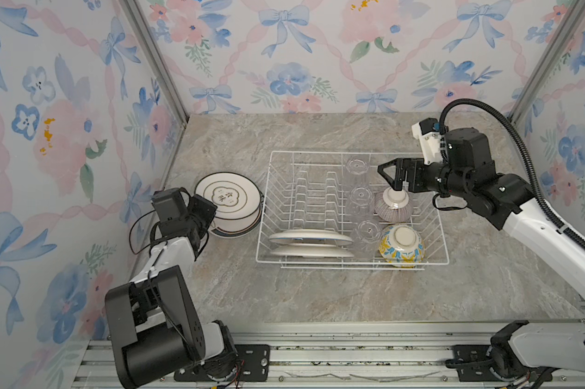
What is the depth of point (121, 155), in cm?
89.6
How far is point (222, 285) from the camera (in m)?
0.868
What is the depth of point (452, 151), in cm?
59.0
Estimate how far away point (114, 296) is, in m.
0.444
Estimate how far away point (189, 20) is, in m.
0.973
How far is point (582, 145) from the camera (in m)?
0.935
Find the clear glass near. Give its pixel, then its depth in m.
(360, 237), 0.817 m
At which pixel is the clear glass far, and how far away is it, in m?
(356, 166), 0.961 m
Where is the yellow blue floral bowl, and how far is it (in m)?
(401, 246), 0.852 m
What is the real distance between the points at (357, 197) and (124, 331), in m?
0.585
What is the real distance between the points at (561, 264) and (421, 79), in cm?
77.4
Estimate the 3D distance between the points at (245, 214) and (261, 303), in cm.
22.6
